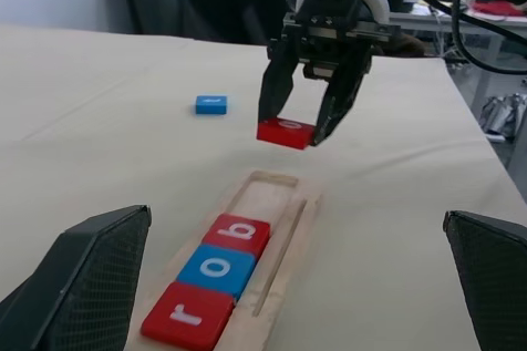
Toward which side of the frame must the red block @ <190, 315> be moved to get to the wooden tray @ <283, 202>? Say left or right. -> Right
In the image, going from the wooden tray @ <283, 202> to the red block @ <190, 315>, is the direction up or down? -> Down
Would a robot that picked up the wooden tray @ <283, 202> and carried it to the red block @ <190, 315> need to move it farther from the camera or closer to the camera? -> Closer
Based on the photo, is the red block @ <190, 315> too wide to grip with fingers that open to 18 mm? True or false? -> True
